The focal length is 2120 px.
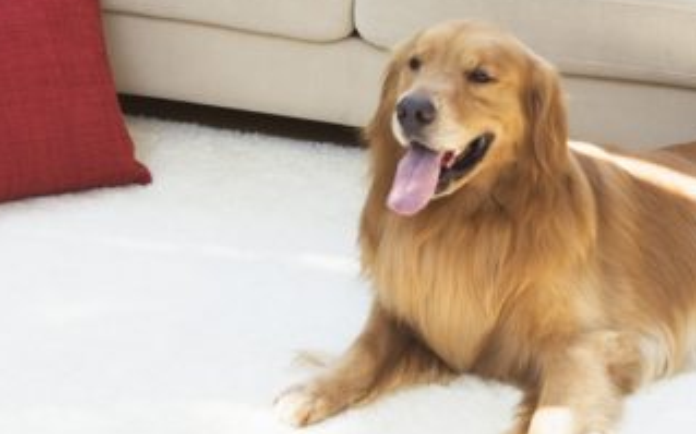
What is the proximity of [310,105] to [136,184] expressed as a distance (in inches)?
12.9

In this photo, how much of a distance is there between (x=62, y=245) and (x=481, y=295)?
0.71 metres

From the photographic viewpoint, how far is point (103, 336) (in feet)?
9.85

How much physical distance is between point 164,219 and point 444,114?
71cm

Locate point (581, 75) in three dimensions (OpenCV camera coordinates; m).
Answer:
(0.37, -0.23, 3.40)

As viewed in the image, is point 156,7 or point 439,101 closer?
point 439,101

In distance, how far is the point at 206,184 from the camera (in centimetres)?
346

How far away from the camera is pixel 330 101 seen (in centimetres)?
353

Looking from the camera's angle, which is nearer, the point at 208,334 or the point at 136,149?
the point at 208,334

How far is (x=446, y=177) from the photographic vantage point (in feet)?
9.35

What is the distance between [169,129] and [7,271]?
58 cm

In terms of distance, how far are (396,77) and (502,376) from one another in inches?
17.5

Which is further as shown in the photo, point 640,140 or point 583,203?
point 640,140

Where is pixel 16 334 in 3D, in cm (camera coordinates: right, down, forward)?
(-47, 17, 300)

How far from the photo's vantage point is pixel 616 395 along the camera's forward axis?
114 inches

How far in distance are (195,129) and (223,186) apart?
0.23m

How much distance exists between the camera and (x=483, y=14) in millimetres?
3352

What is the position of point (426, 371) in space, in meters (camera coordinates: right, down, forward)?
(0.11, 0.21, 2.97)

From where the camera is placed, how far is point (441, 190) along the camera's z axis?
9.34 feet

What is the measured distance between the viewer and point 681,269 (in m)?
3.02

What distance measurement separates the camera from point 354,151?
3621 mm
